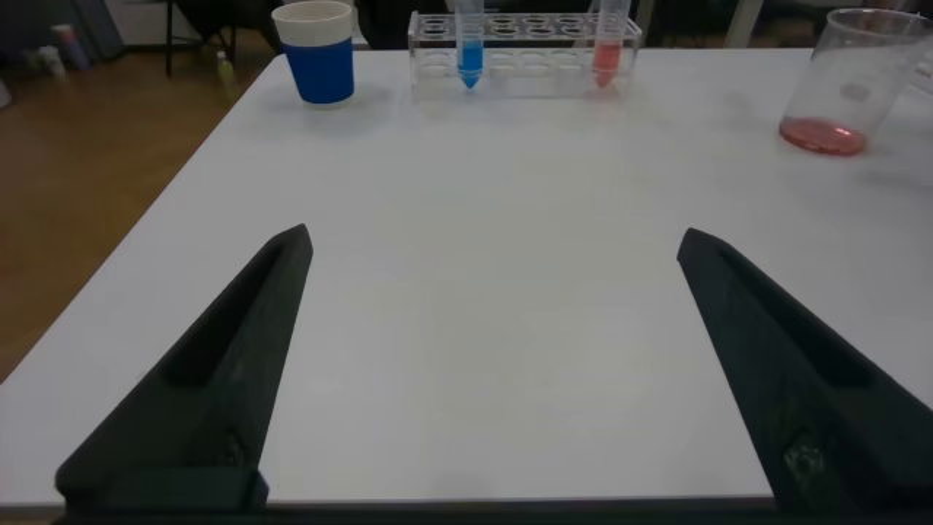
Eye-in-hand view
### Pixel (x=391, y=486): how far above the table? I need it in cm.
Approx. 0.0 centimeters.

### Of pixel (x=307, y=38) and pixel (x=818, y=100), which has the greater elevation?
Pixel (x=307, y=38).

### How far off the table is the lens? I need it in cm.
Approx. 22.1 centimeters.

